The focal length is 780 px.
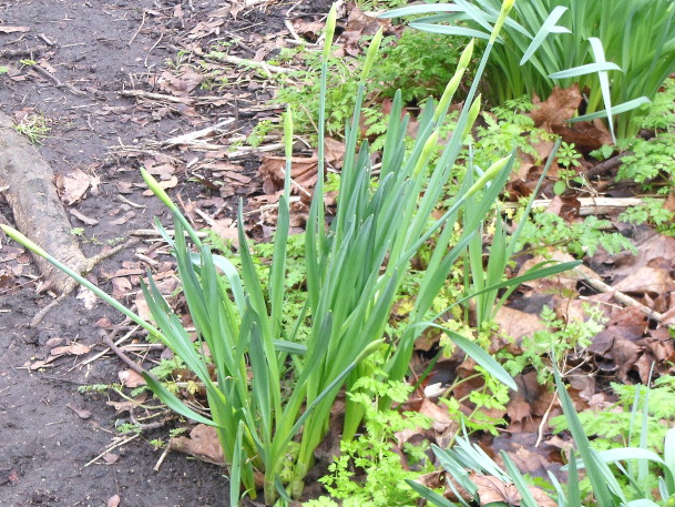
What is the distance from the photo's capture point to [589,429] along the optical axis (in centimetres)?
168

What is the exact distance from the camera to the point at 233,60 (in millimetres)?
4079

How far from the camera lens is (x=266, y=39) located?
4.27 m

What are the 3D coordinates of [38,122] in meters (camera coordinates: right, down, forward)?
(-1.38, -0.60, 3.61)

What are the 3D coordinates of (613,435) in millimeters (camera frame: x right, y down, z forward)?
(569, 375, 1624)

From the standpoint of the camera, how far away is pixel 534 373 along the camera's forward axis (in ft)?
7.21

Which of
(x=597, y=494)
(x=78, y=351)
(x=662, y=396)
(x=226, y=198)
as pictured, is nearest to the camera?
(x=597, y=494)

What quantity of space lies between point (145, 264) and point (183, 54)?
1751mm

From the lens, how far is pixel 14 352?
250cm

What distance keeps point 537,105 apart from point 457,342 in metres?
1.31

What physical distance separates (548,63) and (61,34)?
282cm

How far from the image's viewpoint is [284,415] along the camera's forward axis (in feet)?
6.02

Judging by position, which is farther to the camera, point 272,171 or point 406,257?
point 272,171

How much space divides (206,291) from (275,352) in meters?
0.26

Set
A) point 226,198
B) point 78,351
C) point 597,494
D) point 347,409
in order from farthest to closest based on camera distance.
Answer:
point 226,198
point 78,351
point 347,409
point 597,494

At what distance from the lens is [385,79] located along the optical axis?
3158 mm

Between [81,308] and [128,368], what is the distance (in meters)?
0.36

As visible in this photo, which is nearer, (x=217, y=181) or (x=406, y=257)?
(x=406, y=257)

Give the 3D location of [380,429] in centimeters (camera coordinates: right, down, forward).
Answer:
(10, 41, 182)

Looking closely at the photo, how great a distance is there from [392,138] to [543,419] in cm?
83

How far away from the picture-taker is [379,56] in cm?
338

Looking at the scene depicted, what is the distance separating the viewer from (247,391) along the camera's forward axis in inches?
75.8

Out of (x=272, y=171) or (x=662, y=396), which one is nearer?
(x=662, y=396)
